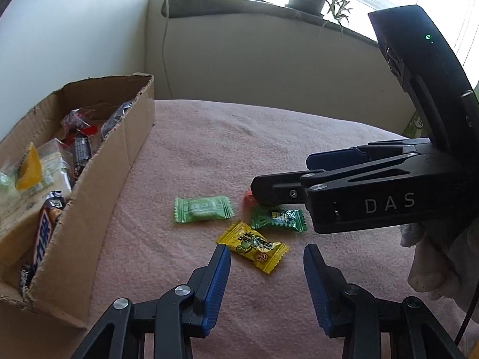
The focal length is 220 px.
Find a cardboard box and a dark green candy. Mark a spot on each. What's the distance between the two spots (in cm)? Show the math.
Cardboard box: pixel (108, 157), depth ≈ 12.0 cm
Dark green candy: pixel (278, 218), depth ≈ 17.3 cm
Gap in the image plane ≈ 13.0 cm
Depth gap = 17.3 − 12.0 = 5.3 cm
Distance = √(gap in the image plane² + depth gap²) = √(13.0² + 5.3²) = 14.0 cm
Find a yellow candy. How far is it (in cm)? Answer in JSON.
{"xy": [252, 246], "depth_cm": 14.9}
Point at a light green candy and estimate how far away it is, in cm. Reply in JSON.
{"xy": [202, 208], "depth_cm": 16.4}
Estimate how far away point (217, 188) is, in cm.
18.8
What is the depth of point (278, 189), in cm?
12.0
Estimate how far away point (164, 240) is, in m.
0.142
